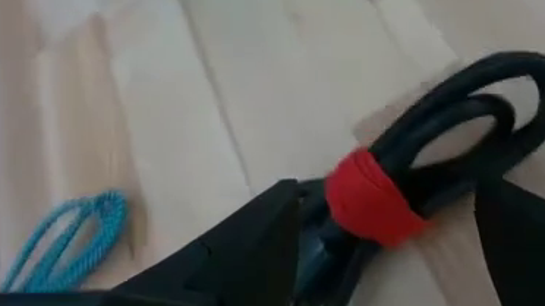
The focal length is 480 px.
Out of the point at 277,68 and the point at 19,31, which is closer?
the point at 277,68

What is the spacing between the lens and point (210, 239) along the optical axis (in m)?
0.078

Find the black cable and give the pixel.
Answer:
(457, 141)

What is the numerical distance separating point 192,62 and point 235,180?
0.066 meters

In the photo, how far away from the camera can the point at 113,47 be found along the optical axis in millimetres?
253

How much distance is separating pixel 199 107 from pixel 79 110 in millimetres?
73

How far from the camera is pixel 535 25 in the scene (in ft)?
0.492

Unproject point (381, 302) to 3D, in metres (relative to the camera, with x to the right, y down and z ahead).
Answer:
(0.034, 0.046, 0.146)

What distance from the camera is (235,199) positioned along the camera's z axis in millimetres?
184

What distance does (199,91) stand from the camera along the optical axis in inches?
8.40

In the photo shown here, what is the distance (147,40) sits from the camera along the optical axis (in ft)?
0.796

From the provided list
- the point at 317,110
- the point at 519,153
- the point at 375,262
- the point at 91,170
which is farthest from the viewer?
the point at 91,170

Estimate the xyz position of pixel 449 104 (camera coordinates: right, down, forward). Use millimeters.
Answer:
(45, -12, 115)

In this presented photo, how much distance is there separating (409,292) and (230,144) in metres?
0.090

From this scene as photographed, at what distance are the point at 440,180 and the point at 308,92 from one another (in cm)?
7.4

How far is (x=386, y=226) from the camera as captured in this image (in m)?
0.128

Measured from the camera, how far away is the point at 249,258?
0.233ft

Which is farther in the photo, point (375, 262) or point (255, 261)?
point (375, 262)
